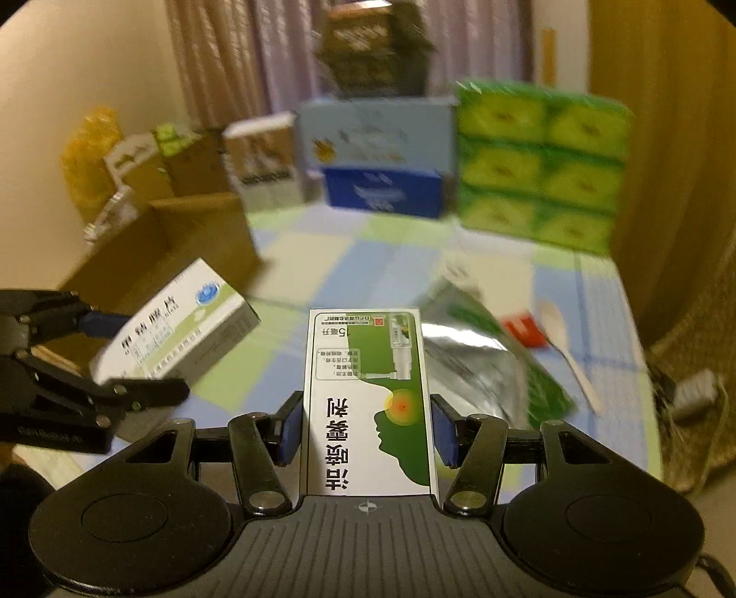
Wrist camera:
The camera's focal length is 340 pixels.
Tell me if pixel [192, 280] is farther away than pixel [558, 560]. Answer: Yes
How far is pixel [521, 339] from where the picture was taken, in centimetres? Answer: About 36 centimetres
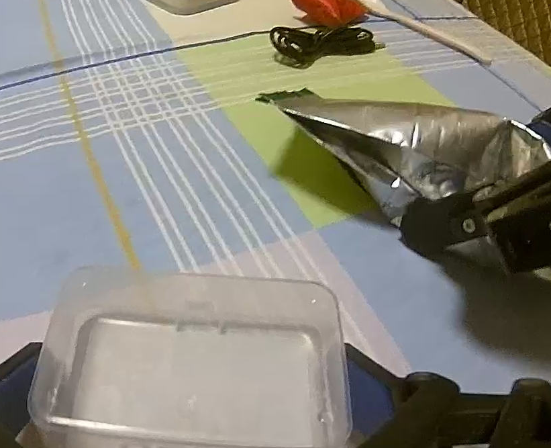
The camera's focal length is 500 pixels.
Tell me if pixel [177, 15] is farther away than pixel [27, 339]. Answer: Yes
How far is pixel [245, 64] from where the picture was taken, in centimetres? Answer: About 30 centimetres
